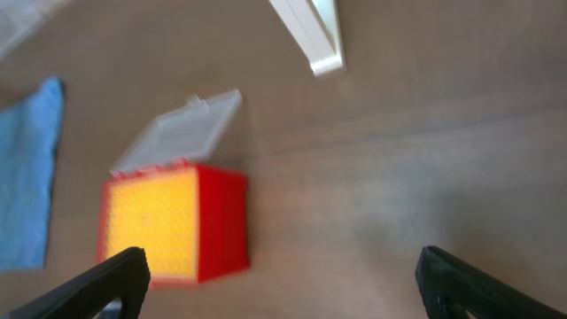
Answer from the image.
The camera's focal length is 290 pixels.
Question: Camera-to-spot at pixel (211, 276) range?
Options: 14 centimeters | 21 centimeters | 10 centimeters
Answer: 21 centimeters

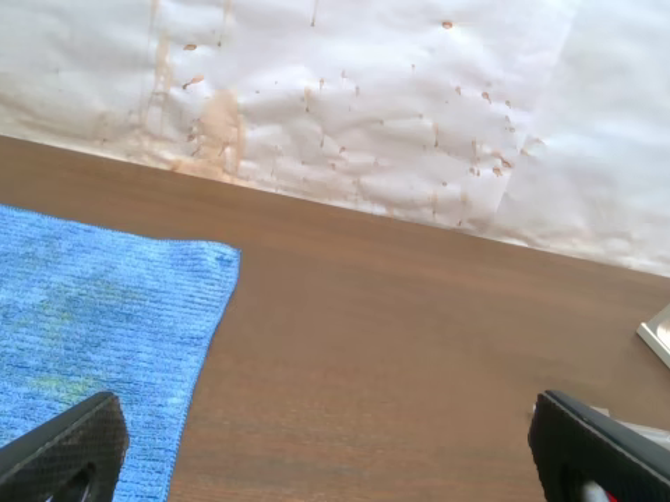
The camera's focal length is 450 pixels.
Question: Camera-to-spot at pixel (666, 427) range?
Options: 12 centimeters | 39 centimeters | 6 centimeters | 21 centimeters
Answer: 39 centimeters

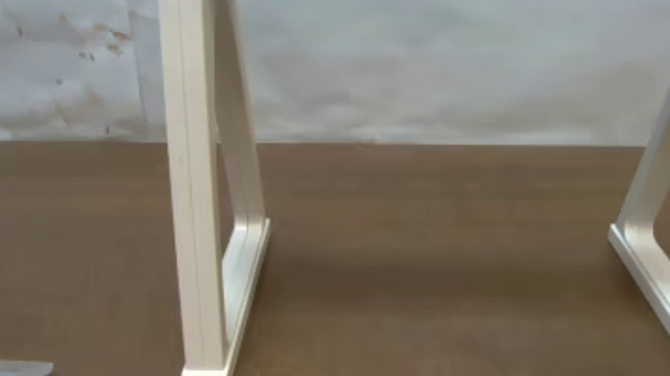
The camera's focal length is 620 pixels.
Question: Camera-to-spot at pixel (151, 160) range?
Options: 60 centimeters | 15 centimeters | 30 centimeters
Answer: 60 centimeters

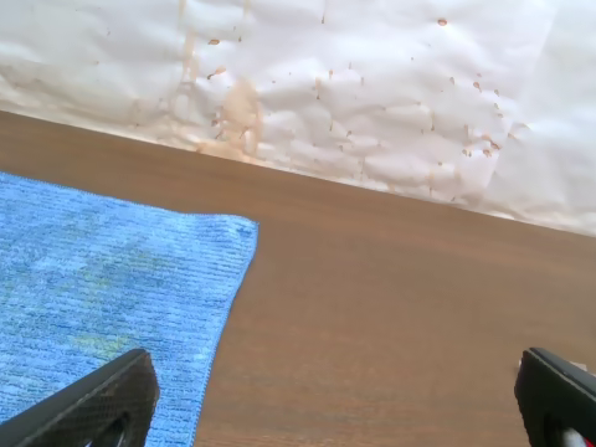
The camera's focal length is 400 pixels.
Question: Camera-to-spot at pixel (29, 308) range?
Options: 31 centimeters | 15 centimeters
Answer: 31 centimeters

